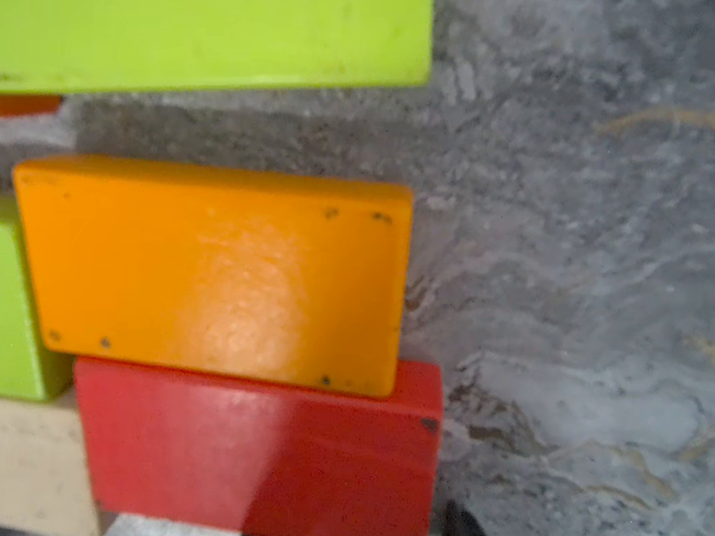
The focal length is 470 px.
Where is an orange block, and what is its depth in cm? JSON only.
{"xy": [196, 268], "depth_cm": 6.7}
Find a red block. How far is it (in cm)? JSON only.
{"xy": [243, 455], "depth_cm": 7.6}
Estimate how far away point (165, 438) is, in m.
0.08
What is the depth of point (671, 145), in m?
0.07
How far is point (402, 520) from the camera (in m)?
0.08
